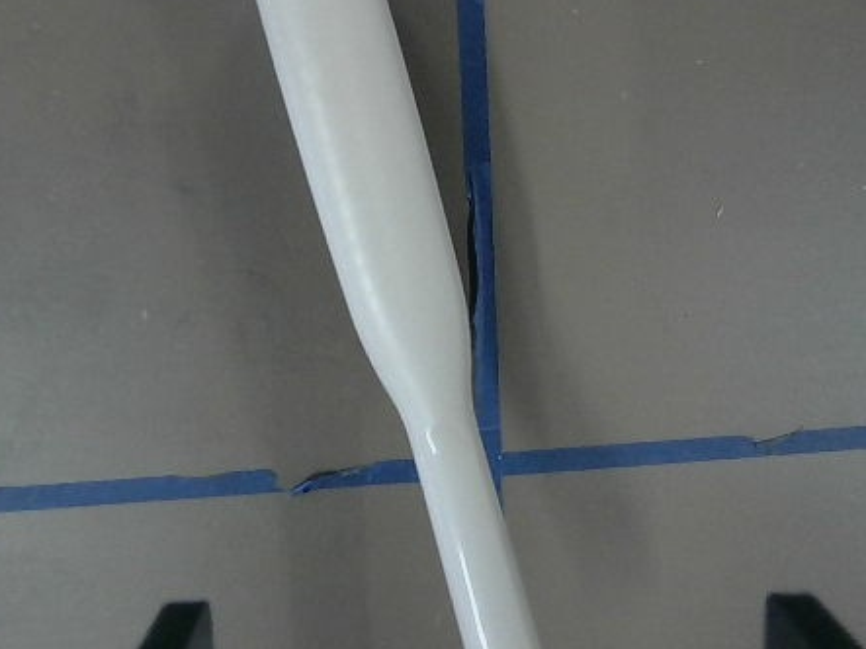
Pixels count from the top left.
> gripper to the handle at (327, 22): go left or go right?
left
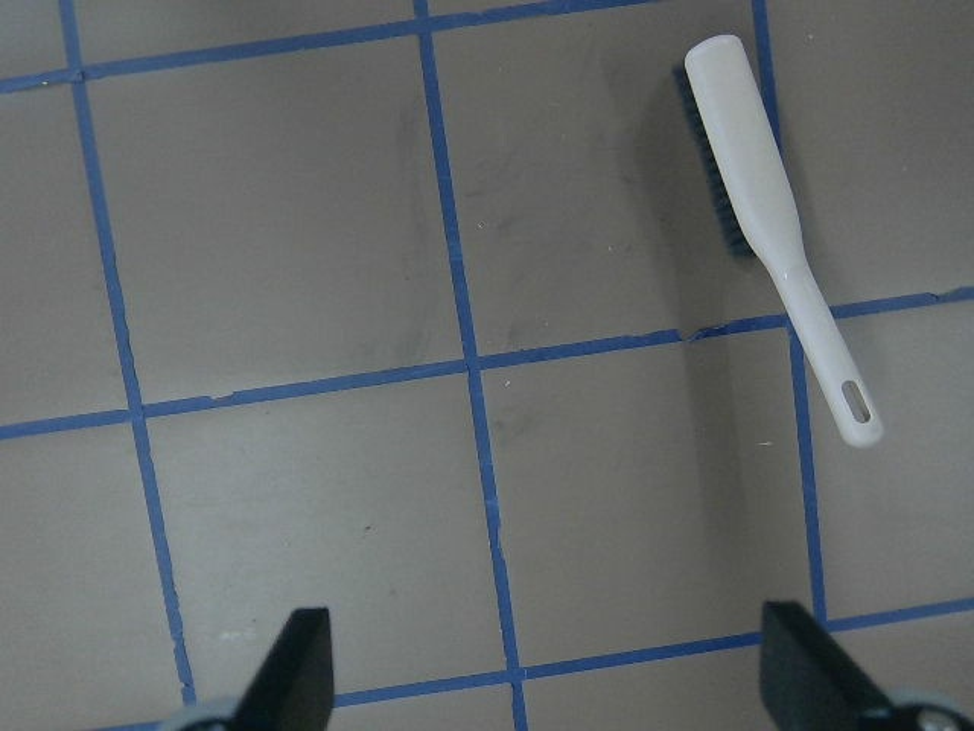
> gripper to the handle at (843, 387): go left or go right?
right
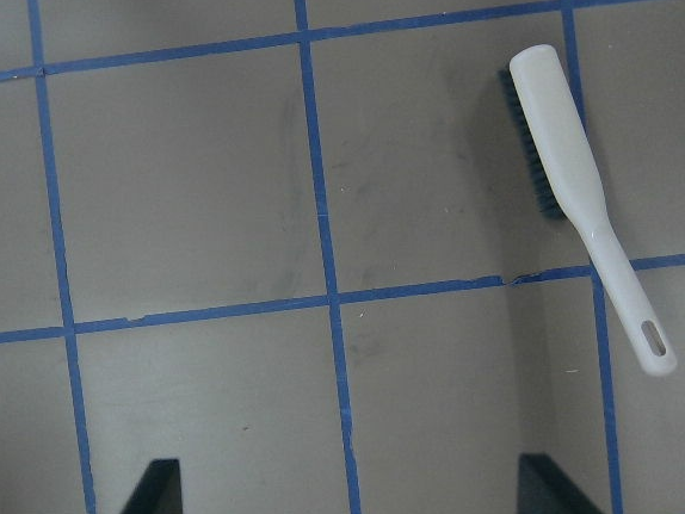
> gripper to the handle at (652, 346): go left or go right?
right
